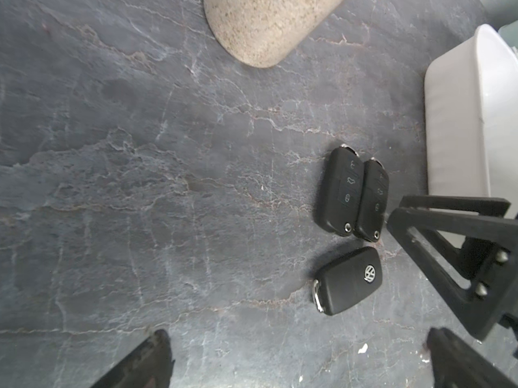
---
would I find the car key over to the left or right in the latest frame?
right

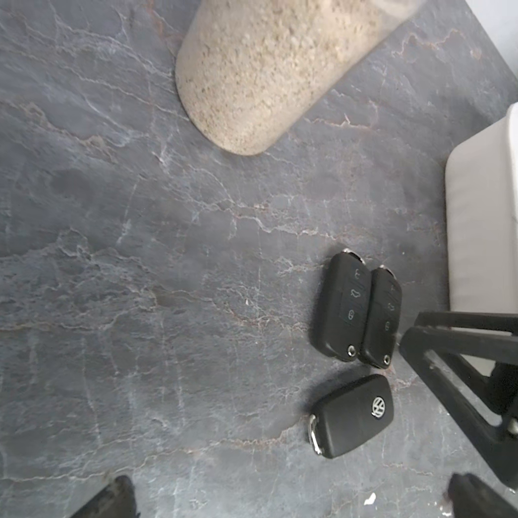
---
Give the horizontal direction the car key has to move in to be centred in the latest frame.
left

